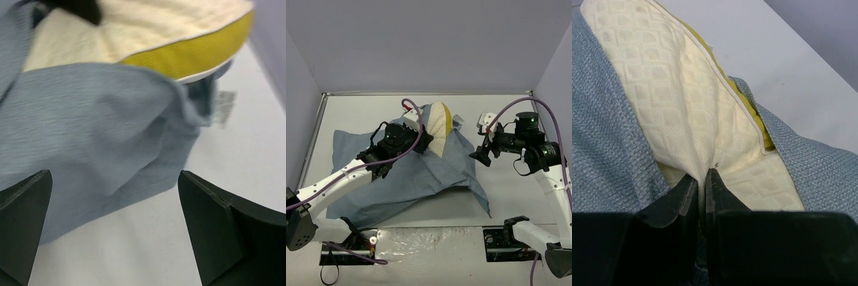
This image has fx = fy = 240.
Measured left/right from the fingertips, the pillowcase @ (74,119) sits three centimetres left.
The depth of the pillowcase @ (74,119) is eighteen centimetres.
